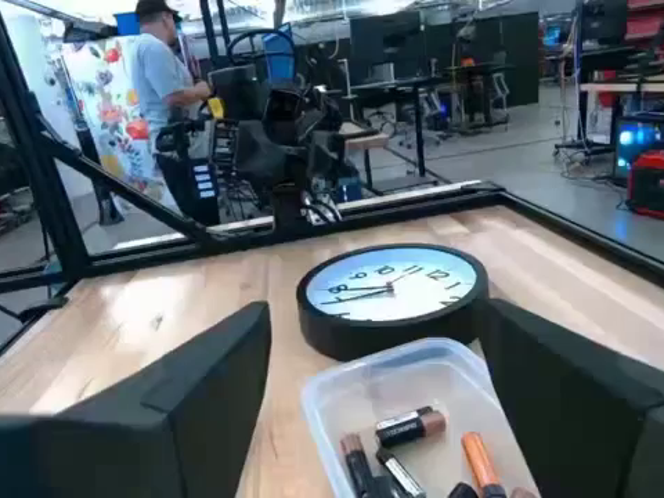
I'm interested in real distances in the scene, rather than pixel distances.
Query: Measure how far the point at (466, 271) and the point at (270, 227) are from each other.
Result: 39.1 centimetres
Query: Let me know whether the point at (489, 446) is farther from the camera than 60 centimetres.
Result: No
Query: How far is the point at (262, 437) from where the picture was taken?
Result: 33.3 centimetres
